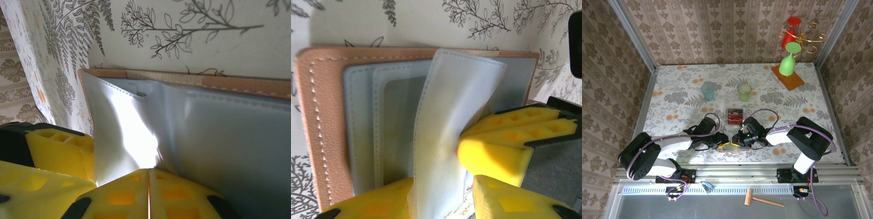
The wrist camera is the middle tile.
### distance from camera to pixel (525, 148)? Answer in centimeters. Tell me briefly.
In camera coordinates, pixel (525, 148) has a depth of 8.8 centimeters.

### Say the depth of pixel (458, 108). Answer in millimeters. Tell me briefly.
Pixel (458, 108) appears at a camera distance of 103 millimeters.

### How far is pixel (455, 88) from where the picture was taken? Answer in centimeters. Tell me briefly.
From the lens, pixel (455, 88) is about 9.5 centimeters away.

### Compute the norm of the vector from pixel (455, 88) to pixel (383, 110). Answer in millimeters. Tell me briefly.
Going straight from pixel (455, 88) to pixel (383, 110) covers 37 millimeters.

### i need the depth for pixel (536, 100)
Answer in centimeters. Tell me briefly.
The camera sees pixel (536, 100) at a depth of 20.2 centimeters.

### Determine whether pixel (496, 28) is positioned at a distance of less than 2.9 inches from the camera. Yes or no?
No.

